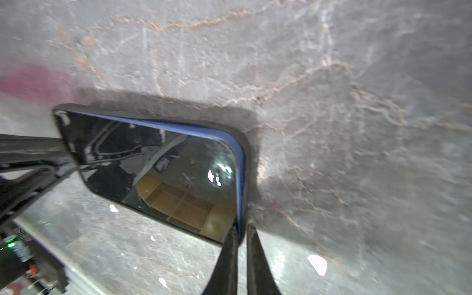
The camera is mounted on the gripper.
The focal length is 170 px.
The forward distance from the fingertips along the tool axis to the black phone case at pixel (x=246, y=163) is 10 mm.
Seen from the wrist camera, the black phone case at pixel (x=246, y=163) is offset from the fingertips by 3 mm to the right.
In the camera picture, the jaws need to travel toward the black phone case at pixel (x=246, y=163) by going up.
